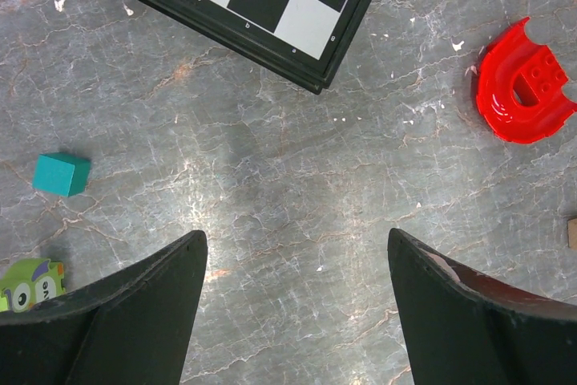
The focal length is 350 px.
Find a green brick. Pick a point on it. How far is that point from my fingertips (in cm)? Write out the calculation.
Where the fingertips would meet: pixel (295, 237), depth: about 14.9 cm
Green brick: pixel (62, 168), depth: about 24.6 cm
Ahead = object depth - fingertip depth = 24.6 - 14.9 = 9.7 cm
Right of the fingertips: about -16.9 cm
Down from the fingertips: about -3.6 cm
Total distance = sqrt(ahead^2 + right^2 + down^2) = sqrt(9.7^2 + (-16.9)^2 + (-3.6)^2) = 19.8 cm
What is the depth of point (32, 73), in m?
0.256
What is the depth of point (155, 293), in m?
0.095
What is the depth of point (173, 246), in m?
0.120
